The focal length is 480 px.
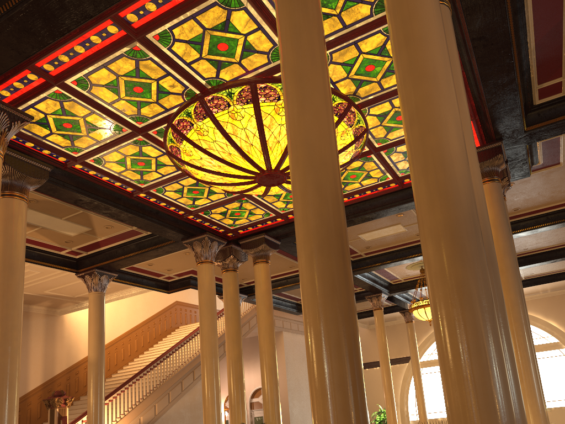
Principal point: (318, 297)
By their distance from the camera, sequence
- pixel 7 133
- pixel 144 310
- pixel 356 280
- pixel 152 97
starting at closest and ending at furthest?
1. pixel 7 133
2. pixel 152 97
3. pixel 356 280
4. pixel 144 310

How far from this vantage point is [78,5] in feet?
13.8

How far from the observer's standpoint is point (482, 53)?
5378mm

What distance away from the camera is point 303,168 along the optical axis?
10.4 ft

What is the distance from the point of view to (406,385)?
2439cm

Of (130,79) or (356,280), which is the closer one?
(130,79)

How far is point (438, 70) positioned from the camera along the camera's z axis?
114 inches

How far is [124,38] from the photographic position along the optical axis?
495 cm

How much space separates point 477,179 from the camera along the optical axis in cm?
358

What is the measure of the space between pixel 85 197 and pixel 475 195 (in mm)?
6421

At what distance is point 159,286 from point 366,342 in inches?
581

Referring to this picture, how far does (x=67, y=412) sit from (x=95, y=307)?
255cm

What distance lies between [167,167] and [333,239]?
5.41 meters

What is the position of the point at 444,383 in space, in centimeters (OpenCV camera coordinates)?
(69, 47, 262)

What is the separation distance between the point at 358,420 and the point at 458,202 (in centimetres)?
137

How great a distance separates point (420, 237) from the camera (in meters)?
2.85

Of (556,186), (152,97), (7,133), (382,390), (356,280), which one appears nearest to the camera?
(7,133)

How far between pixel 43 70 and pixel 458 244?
5145mm

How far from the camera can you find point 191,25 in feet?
16.1

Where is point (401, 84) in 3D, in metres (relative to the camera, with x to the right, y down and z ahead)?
(0.49, -1.33, 3.00)

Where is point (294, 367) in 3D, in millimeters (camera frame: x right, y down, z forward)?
(-1118, 3156, 21507)

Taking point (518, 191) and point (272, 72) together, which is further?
point (518, 191)

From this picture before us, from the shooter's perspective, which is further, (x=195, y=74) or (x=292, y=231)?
(x=292, y=231)
